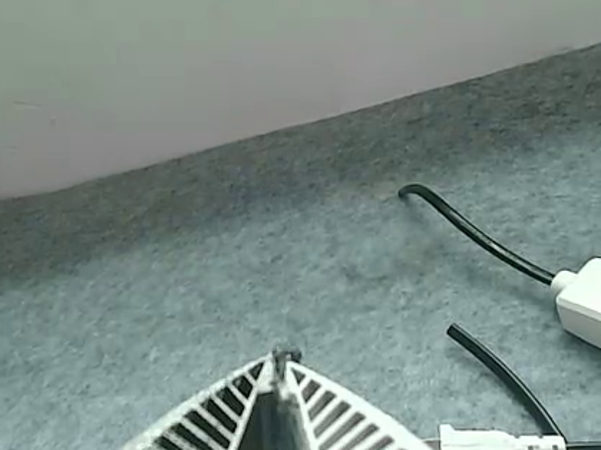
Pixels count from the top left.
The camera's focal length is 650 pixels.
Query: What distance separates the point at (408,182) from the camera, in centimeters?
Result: 36.6 cm
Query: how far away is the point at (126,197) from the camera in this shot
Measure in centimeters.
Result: 48.7 cm
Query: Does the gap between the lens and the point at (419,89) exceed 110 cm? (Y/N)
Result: N
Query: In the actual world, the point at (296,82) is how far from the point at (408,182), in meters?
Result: 0.138 m
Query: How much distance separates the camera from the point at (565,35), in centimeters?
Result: 41.7 cm
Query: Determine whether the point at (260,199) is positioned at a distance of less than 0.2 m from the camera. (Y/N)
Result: N
